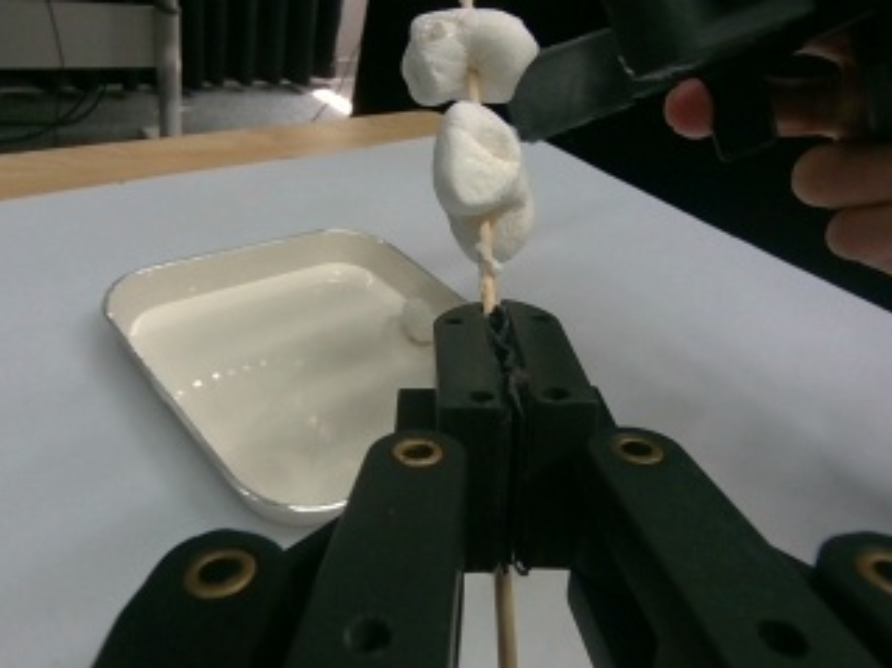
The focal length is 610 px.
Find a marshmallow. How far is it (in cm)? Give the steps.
Position in the image: (476, 146)
Edge pixels: (478, 104), (478, 213)
Size in pixels = 213 - 104 = 109 px
Actual size ≈ 1.7 cm
Depth = focal length · actual size / size in pixels = 610 · 1.7 / 109 = 9.5 cm
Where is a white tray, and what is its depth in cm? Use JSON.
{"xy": [275, 350], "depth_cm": 27.5}
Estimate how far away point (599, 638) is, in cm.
7.0
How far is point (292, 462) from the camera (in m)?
0.228
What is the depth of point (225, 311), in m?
0.287
